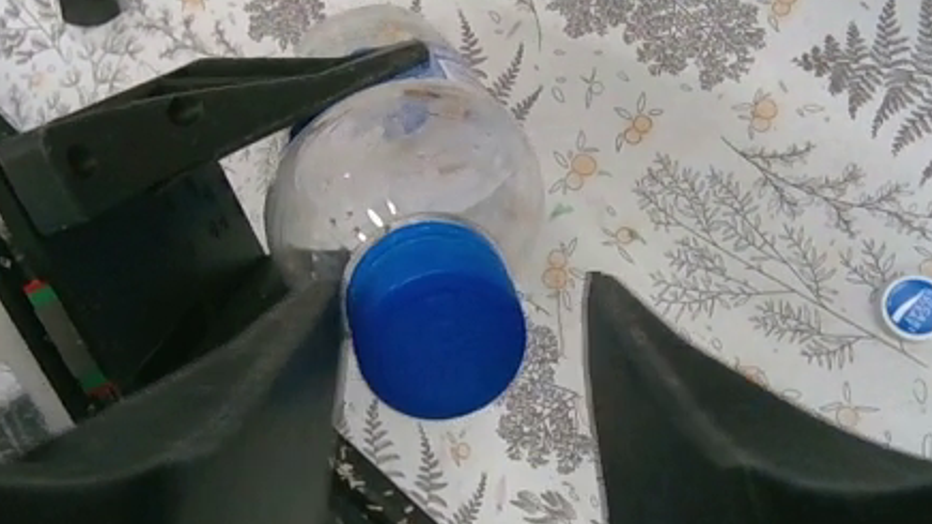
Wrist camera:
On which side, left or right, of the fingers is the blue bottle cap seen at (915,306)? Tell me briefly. Right!
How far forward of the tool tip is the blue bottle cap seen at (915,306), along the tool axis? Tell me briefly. Close to 11.5 cm.
